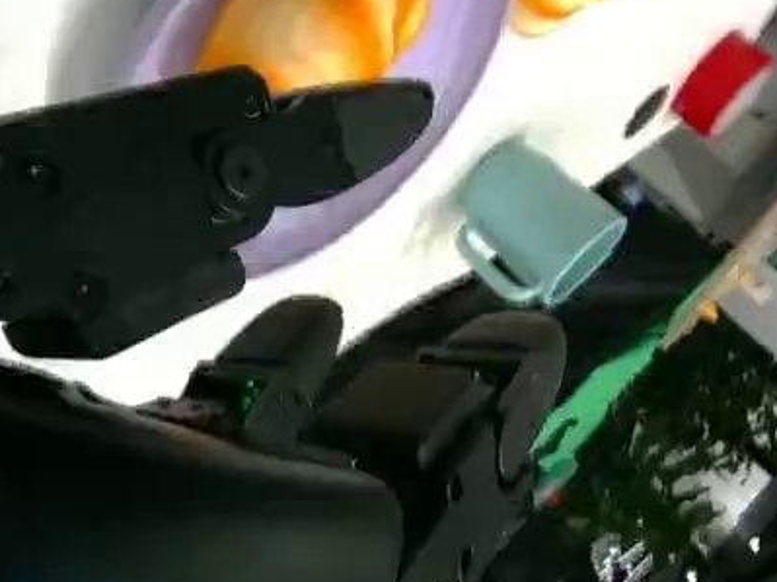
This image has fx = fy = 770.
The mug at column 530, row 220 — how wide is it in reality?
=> 11.1 centimetres
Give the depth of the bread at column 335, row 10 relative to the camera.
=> 25.5 centimetres
